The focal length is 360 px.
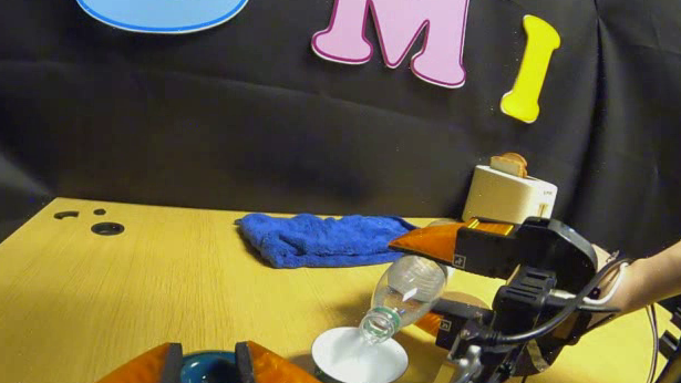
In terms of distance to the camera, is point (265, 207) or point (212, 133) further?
point (265, 207)

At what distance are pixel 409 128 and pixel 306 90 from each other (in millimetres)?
247

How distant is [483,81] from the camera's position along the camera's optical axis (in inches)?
29.36

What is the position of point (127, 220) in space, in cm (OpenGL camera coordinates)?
(-35.5, -6.0, -51.2)

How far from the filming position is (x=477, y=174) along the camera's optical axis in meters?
0.875

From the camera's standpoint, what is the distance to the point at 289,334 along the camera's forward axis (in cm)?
34.1

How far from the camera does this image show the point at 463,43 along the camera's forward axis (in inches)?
26.67

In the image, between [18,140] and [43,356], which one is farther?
[18,140]

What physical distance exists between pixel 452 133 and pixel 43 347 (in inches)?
32.61

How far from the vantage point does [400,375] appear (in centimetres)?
24.3

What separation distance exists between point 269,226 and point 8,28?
1.932 ft

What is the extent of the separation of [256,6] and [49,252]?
0.535 meters

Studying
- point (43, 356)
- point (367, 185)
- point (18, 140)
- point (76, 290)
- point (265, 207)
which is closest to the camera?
point (43, 356)

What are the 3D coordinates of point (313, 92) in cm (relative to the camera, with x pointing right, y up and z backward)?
(-3.8, 19.5, -59.6)

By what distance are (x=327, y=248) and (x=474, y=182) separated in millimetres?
528

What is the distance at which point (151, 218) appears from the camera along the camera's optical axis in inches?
21.52

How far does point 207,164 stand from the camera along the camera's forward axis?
58.6 cm

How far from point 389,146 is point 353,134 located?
91mm

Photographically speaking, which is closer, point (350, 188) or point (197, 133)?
point (197, 133)

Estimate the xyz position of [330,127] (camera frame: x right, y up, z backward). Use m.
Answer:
(-0.015, 0.132, -0.645)

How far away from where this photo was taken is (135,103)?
47.7 centimetres

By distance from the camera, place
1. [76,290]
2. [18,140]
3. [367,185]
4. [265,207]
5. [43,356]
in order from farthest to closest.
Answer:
[367,185], [265,207], [18,140], [76,290], [43,356]

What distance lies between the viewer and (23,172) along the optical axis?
437 mm
